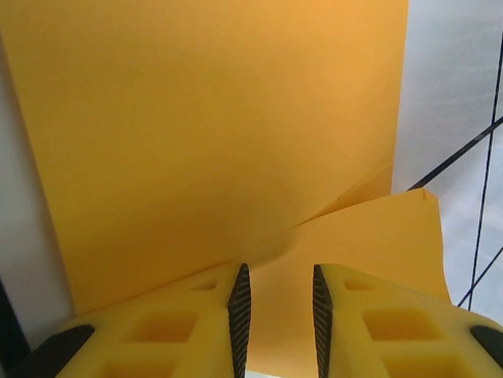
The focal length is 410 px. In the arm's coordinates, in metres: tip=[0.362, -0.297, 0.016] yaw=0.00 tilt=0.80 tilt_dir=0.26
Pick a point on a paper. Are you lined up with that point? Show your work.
Paper: at (205, 69)
Spot straight below the gripper: (258, 267)
Offset right in the image ≈ -0.014 m
Offset up in the image ≈ 0.050 m
Image right, in the arm's axes = (cos(yaw), sin(yaw)) = (cos(0.00), sin(0.00)) = (1.000, 0.000)
Image up, in the arm's axes = (-sin(yaw), cos(yaw)) = (0.000, 1.000)
Move = offset right · image right + offset up · image up = -0.014 · (1.000, 0.000) + 0.050 · (0.000, 1.000) = (-0.014, 0.050) m
Goal = tip + move = (0.362, -0.297) + (-0.014, 0.050) = (0.348, -0.247) m
Length of the move = √((-0.014)² + 0.050²) = 0.052 m
Lined up (within 0.02 m)? 0.052 ≥ 0.02, so no
